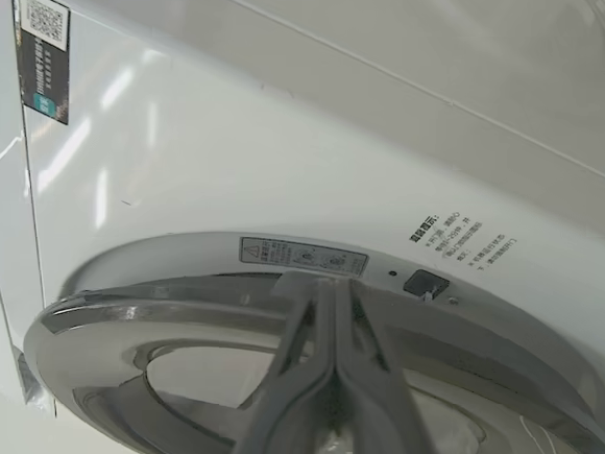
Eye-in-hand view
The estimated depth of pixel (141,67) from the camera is 8.0 in.
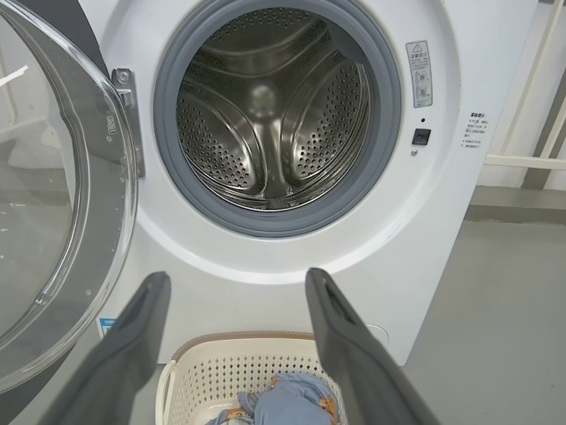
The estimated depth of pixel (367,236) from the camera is 21.5 in.
